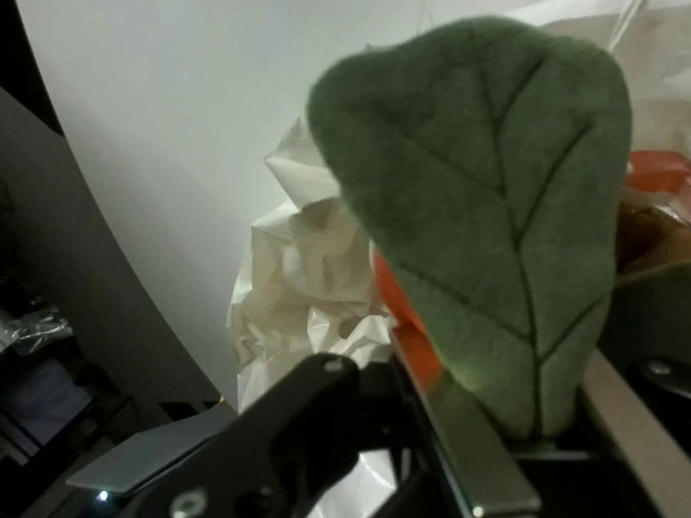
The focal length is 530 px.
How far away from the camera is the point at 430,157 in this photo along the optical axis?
3.63 inches

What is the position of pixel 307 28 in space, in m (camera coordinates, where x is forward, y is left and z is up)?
(0.213, 0.015, 0.093)

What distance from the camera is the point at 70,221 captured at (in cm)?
265.0

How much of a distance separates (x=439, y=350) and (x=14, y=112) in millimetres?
2685

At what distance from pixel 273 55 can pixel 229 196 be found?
0.094 m

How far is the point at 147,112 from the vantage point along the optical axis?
0.961 feet

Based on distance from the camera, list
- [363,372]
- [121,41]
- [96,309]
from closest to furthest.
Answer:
[363,372] → [121,41] → [96,309]

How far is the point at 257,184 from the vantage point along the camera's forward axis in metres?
0.282

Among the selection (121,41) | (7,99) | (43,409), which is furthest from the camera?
(43,409)

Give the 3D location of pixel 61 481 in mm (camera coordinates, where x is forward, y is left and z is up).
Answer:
(4448, 2332, -1837)

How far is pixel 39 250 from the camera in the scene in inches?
121.71

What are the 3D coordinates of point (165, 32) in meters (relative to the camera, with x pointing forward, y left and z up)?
(0.252, 0.084, 0.106)

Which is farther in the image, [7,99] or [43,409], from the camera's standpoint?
[43,409]

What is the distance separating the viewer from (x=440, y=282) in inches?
3.68

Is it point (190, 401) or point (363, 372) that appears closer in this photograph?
point (363, 372)

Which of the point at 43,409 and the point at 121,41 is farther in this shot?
the point at 43,409

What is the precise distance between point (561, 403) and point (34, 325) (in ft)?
13.561

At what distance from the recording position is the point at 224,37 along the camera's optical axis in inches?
9.31

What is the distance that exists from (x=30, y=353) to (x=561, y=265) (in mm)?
4304

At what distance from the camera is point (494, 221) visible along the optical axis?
0.092m

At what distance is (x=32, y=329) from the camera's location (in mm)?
3622

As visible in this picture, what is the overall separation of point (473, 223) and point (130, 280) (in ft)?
9.413

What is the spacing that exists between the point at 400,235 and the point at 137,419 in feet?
15.066
